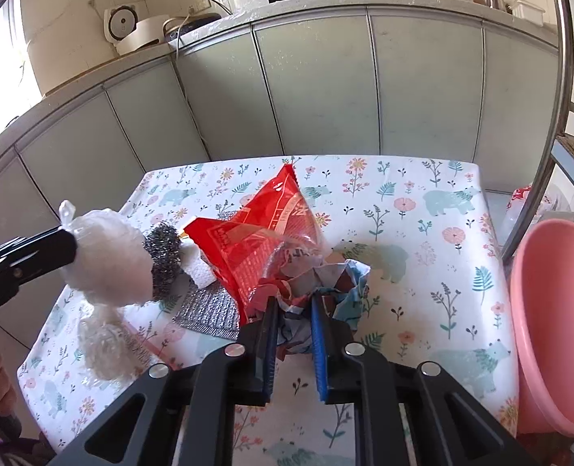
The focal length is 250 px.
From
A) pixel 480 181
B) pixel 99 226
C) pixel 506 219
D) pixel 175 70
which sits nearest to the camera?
pixel 99 226

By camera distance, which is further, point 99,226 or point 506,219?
point 506,219

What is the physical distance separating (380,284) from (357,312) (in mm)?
64

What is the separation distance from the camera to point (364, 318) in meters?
0.162

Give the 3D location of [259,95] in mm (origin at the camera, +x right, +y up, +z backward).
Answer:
(-105, 522, -842)

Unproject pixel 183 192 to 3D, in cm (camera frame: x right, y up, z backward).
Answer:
(-14.9, 5.9, -33.8)

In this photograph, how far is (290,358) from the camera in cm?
15.4

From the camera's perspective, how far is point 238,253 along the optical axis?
0.453 feet

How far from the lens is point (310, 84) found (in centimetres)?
76.7

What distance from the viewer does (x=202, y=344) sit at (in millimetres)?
173

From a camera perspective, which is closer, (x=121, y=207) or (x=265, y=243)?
(x=265, y=243)

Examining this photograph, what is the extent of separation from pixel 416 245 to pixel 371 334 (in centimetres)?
8.9

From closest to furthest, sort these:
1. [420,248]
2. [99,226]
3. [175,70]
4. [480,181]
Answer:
[99,226], [420,248], [480,181], [175,70]

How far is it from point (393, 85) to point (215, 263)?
2.768 feet

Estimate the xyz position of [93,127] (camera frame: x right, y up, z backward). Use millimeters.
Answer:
(-591, 322, -539)

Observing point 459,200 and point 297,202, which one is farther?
point 459,200

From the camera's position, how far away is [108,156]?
618mm

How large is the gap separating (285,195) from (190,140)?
1.003 meters

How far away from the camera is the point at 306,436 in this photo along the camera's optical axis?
0.113 meters

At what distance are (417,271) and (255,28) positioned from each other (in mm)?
898

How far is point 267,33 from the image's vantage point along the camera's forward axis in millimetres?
650

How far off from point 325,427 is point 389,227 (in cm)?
17.2

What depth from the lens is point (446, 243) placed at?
7.30 inches
